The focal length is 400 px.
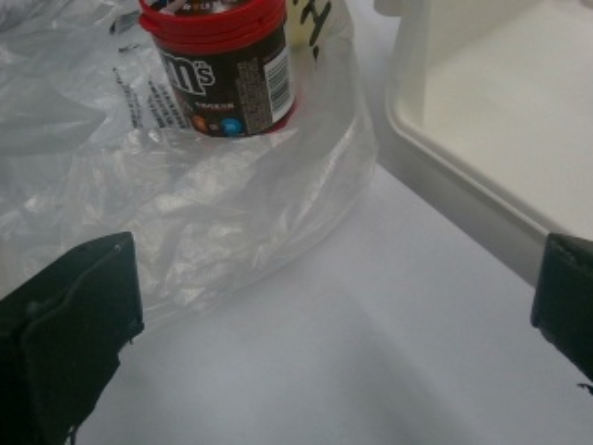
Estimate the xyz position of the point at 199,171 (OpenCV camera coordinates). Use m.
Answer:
(-0.041, -0.021, 0.170)

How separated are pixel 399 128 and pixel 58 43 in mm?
203

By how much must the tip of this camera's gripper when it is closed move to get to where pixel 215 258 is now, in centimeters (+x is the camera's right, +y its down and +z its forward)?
(-3.8, 0.4, 3.2)

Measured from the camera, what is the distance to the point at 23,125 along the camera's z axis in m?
0.176

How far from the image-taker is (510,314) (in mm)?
153

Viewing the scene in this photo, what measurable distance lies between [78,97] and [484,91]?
0.241 meters

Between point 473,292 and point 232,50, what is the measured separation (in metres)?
0.141

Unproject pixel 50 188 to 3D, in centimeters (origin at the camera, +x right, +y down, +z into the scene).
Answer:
(-10.2, -1.4, 16.7)

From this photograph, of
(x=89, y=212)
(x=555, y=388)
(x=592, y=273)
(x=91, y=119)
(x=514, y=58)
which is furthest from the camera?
(x=514, y=58)

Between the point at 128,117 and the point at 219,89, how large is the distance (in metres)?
0.083

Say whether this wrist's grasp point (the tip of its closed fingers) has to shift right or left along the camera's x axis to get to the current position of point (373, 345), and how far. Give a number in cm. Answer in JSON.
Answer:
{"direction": "right", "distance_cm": 1.9}

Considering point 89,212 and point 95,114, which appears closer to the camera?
point 89,212

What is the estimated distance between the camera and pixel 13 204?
16.8cm

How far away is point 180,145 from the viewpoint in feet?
0.638

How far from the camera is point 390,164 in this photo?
203 millimetres

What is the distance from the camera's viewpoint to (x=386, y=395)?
0.463 feet

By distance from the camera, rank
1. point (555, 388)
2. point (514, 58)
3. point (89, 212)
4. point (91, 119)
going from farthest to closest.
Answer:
point (514, 58)
point (91, 119)
point (89, 212)
point (555, 388)

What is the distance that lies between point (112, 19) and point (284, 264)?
0.250 m

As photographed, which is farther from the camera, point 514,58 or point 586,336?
point 514,58

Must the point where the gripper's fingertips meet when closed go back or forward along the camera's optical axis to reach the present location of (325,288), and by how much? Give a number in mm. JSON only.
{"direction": "forward", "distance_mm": 54}

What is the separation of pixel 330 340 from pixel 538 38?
0.232m

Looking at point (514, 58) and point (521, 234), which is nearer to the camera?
point (521, 234)

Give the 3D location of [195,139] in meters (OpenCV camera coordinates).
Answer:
(-0.050, -0.041, 0.200)

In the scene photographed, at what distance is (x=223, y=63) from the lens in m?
0.175

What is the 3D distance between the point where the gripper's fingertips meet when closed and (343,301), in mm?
56

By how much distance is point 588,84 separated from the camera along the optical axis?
0.731 feet

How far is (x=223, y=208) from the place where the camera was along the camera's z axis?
158mm
